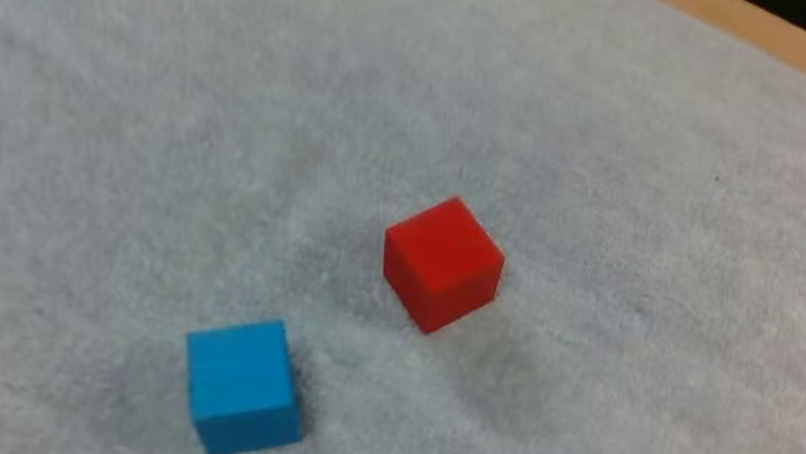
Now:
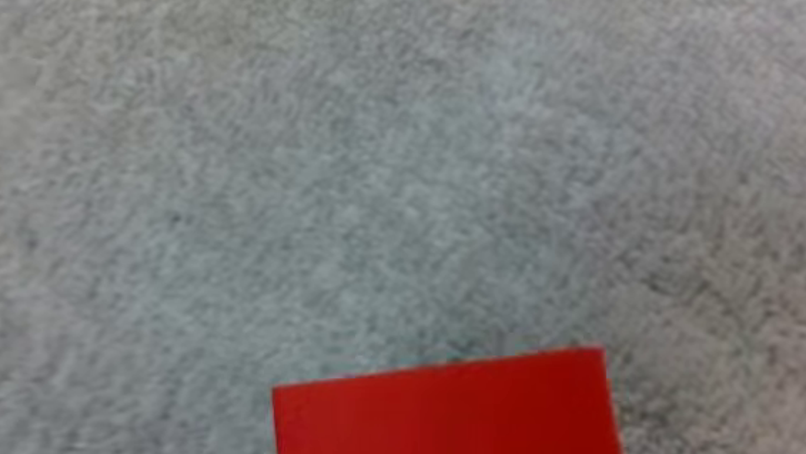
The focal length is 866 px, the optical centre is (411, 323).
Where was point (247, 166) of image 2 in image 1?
[175, 254]
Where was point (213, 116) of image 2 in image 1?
[161, 234]
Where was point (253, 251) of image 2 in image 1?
[175, 287]
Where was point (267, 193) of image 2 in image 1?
[183, 264]
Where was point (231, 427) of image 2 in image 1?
[160, 355]
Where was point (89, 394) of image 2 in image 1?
[98, 342]
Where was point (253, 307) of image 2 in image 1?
[173, 309]
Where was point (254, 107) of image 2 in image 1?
[180, 231]
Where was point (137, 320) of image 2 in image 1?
[121, 313]
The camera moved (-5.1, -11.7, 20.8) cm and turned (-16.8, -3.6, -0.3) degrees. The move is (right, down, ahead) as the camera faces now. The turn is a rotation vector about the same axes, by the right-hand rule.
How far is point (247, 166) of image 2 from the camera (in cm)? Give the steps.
In image 1: (175, 254)
Lens distortion: small
Without the rotation = (175, 254) rotated by (16.8, 3.6, 0.3) degrees = (220, -14)
Disparity in y = -14 − 166 = -180 px
Pixels from centre = -14 − 323 = -337 px
Depth = (focal length × move down − pixels from centre × move ahead) / disparity = (866 × (-11.7) − (-337) × 20.8) / (-180) = (-10132.2 − (-7009.6)) / (-180) = -3122.6 / (-180) = 17.3 cm
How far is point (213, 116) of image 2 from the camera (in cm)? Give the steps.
In image 1: (161, 234)
Lens distortion: small
Without the rotation = (161, 234) rotated by (16.8, 3.6, 0.3) degrees = (204, -36)
Disparity in y = -36 − 116 = -152 px
Pixels from centre = -36 − 323 = -359 px
Depth = (focal length × move down − pixels from centre × move ahead) / disparity = (866 × (-11.7) − (-359) × 20.8) / (-152) = (-10132.2 − (-7467.2)) / (-152) = -2665 / (-152) = 17.5 cm
